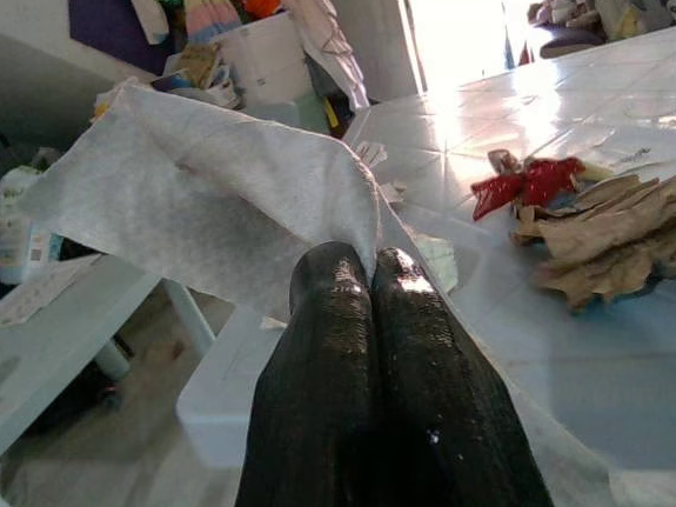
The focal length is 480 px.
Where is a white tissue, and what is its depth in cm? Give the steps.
Position in the image: (199, 199)
Endpoints: (190, 286), (255, 118)
Size in pixels = √((255 - 190)² + (286 - 118)²) = 180 px
True size ≈ 4.5 cm
Distance from the camera = focal length × true size / size in pixels = 480 × 4.5 / 180 = 12.0 cm
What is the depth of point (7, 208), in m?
1.459
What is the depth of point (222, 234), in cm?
12.0
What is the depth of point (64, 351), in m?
0.931
